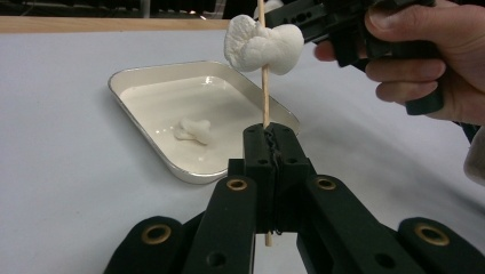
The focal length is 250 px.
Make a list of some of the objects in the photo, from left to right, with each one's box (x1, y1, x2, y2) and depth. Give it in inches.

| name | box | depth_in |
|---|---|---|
| white metal tray | [109, 62, 299, 184] | 9.8 |
| white marshmallow | [174, 118, 213, 145] | 8.3 |
| white marshmallow | [224, 15, 304, 75] | 5.7 |

